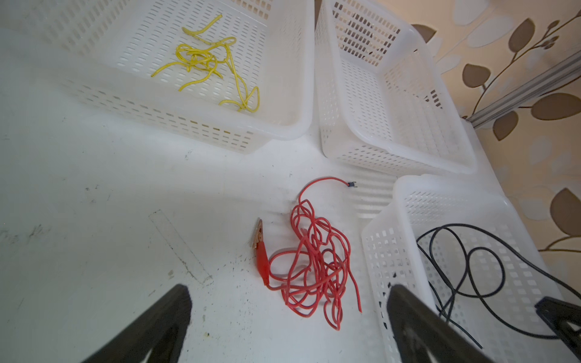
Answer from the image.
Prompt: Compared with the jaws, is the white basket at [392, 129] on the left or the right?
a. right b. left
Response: a

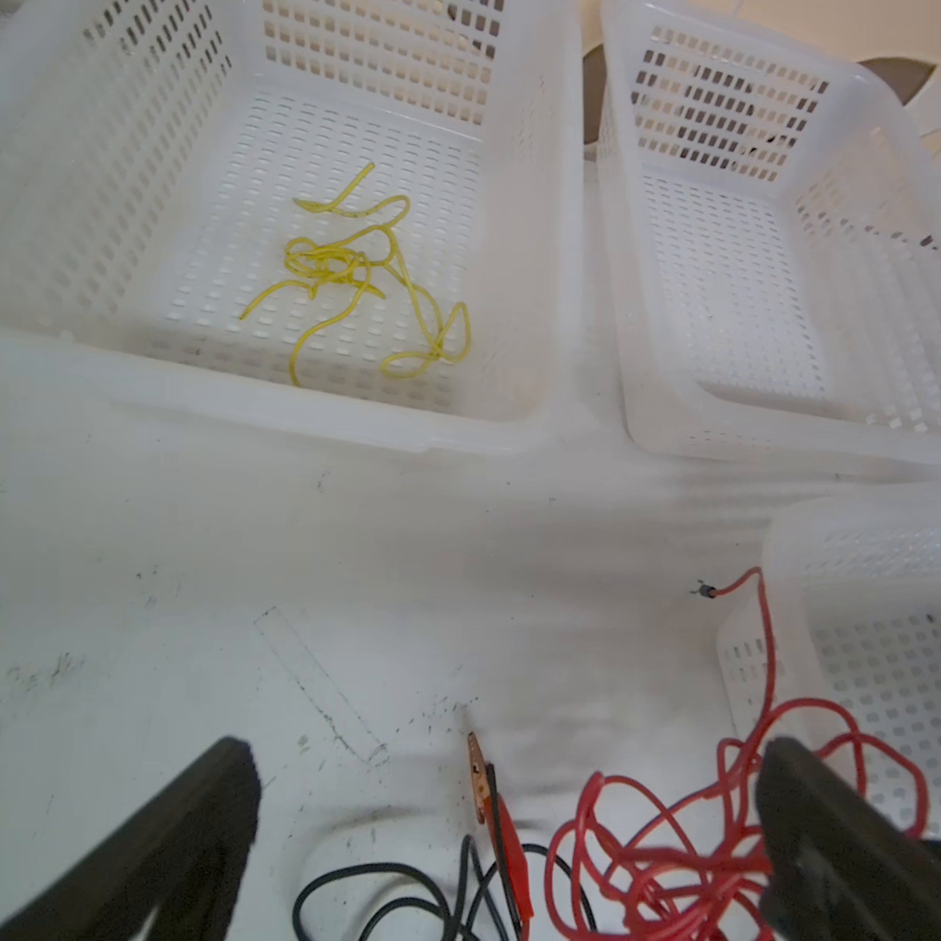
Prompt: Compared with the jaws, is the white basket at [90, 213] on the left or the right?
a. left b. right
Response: a

